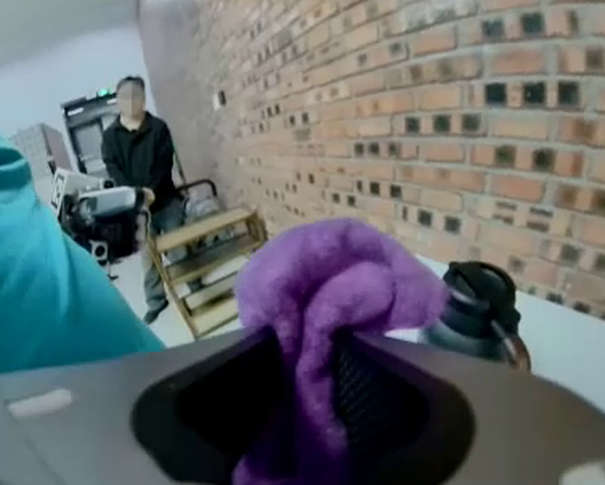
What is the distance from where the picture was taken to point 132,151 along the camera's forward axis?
134.5cm

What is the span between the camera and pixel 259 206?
154.7 cm

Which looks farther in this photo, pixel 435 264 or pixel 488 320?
pixel 435 264

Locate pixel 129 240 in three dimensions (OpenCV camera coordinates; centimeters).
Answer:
(-24.3, 0.1, 30.0)

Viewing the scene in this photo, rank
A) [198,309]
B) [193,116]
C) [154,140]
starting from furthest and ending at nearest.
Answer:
[193,116]
[198,309]
[154,140]

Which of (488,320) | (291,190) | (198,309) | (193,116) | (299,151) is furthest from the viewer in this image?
(193,116)

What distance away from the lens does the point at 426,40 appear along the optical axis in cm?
37.9

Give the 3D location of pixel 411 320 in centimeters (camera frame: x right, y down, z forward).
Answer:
(5.0, 3.7, 10.5)

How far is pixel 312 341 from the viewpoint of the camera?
0.10 m

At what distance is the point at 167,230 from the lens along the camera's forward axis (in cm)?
158.2

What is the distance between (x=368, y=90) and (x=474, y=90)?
0.28 m

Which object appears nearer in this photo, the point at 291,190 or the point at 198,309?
the point at 291,190

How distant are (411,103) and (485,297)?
1.542 ft

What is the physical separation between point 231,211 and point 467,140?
1.45 meters

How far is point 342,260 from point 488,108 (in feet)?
1.64

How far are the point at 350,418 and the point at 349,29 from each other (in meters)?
0.77

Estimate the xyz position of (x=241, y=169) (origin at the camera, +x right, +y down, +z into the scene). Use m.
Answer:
(-0.415, -0.490, 1.560)

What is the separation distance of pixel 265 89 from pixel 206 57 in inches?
34.58

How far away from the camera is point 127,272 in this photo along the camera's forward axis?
2.53 meters

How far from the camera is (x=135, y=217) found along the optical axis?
29.2 centimetres

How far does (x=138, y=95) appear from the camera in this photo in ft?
4.09

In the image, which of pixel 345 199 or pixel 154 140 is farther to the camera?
pixel 154 140

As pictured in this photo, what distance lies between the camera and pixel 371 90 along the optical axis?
1.811ft
